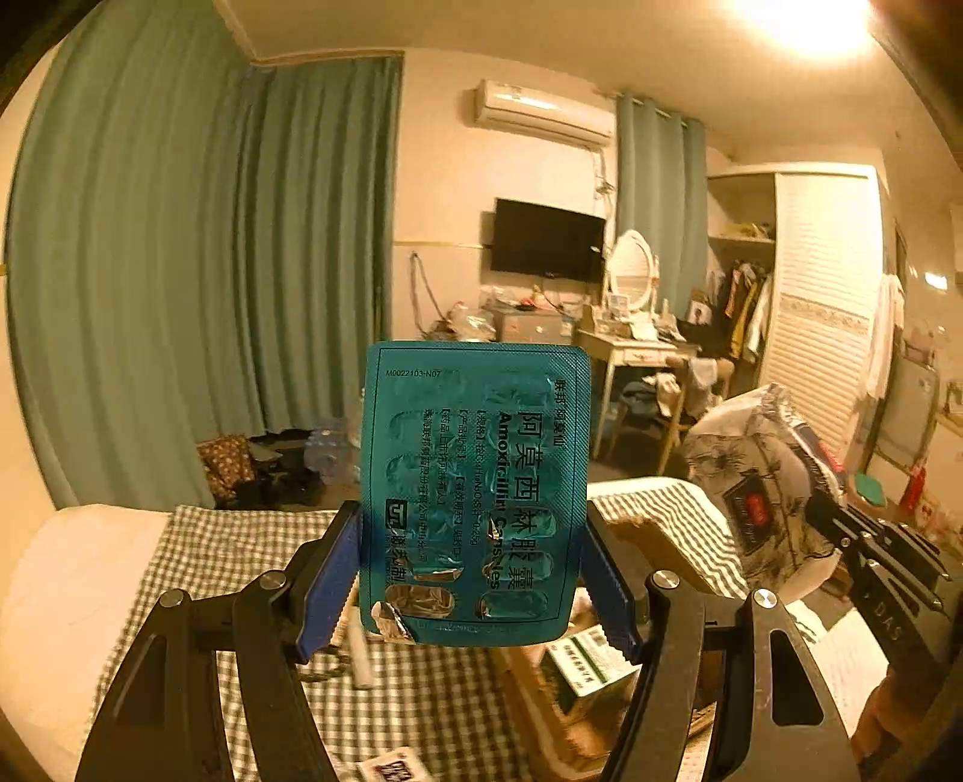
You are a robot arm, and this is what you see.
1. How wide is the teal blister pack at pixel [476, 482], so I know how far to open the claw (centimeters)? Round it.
Around 7 cm across.
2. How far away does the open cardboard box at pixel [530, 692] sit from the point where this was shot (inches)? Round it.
Roughly 10 in from the viewpoint.
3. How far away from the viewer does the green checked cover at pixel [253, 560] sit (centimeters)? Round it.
Close to 47 cm.
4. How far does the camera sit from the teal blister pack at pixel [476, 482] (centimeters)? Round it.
About 10 cm from the camera.
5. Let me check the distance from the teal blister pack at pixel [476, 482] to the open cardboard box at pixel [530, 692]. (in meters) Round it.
Just about 0.26 m.
